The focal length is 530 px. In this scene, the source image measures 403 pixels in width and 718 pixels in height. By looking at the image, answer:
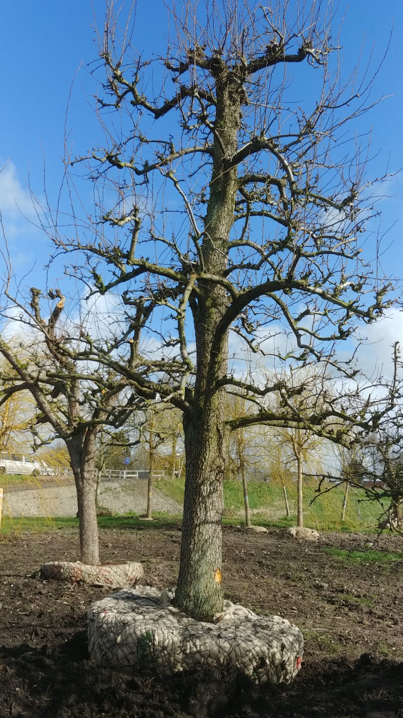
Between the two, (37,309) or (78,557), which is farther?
(78,557)

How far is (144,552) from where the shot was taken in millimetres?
11503

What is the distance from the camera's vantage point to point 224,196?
6110 millimetres

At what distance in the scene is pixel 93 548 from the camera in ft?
27.0

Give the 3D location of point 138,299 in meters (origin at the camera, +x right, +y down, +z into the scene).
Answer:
(-0.70, -0.66, 5.81)

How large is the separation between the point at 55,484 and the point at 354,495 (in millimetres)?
12523

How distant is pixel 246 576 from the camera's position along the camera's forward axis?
930cm

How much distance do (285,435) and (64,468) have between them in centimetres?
707

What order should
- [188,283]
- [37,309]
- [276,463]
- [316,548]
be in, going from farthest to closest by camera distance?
[276,463]
[316,548]
[37,309]
[188,283]

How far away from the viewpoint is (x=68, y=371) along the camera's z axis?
7.24 metres

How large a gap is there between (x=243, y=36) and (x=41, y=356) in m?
4.53

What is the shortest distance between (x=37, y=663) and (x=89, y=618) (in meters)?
0.56

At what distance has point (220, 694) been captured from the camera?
3894mm

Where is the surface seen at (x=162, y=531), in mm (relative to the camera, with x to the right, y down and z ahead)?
(-1150, 5035, 15497)

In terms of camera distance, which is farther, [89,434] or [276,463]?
[276,463]

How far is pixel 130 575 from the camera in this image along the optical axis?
803cm

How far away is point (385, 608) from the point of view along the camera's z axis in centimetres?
774

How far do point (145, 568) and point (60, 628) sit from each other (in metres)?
3.90

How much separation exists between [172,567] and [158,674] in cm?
564

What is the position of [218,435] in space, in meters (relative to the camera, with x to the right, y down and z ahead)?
(0.17, 0.78, 5.42)

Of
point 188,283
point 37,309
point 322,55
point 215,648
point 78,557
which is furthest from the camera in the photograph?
point 78,557

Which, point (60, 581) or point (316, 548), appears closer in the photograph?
point (60, 581)

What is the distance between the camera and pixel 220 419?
5.46 m
